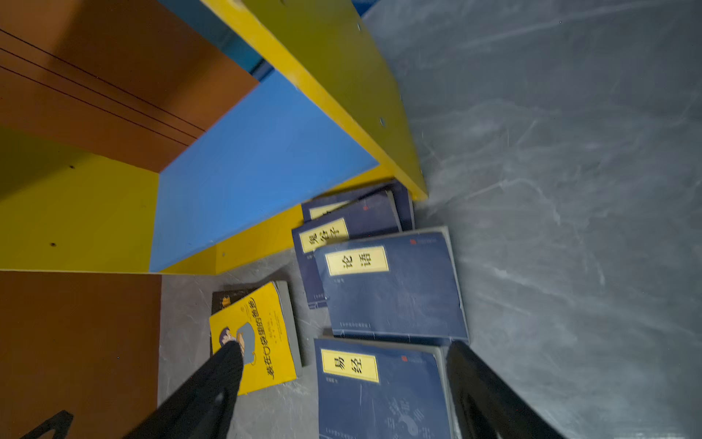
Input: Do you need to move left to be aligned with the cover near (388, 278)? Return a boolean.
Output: False
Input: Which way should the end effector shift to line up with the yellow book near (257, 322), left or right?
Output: left
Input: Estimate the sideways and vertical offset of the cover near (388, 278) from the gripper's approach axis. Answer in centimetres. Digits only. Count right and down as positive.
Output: 6.3, 12.6
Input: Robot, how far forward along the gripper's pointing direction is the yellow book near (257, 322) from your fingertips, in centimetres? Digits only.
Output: 24.7
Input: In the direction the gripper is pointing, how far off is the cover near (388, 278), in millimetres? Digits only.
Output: 187
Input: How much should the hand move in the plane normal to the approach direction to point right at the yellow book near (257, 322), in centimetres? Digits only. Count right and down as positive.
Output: -14.7, 26.9
